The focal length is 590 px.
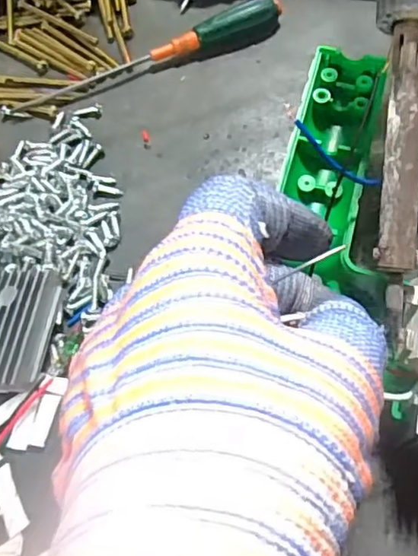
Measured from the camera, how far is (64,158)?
0.935 ft

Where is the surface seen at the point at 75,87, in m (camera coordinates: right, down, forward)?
(-0.069, -0.101, 0.304)

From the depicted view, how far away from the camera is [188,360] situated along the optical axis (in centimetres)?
12.2

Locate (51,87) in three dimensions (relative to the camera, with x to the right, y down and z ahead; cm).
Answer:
(-8.3, -10.2, 30.6)

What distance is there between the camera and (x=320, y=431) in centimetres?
11.7

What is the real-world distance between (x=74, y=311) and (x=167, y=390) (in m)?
0.144

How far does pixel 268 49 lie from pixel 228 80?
1.18 inches

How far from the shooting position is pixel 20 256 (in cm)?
25.9

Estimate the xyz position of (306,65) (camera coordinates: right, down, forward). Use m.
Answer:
(0.052, -0.115, 0.299)

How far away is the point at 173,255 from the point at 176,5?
24.2 cm

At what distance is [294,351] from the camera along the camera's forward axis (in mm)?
129

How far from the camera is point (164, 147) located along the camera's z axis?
0.288 meters

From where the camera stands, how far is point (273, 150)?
280 millimetres

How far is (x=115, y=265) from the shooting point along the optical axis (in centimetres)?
26.3

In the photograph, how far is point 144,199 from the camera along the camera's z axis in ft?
0.911
